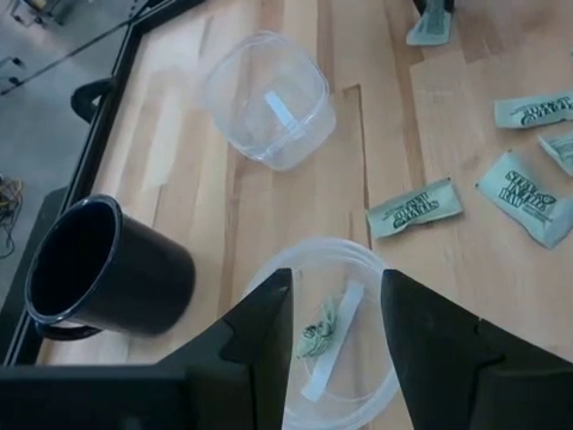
Which is more close to camera, the black cup or the stray packet seen at (547, 214)?
The stray packet.
Width of the black cup greater than 30cm? (yes/no)
No.
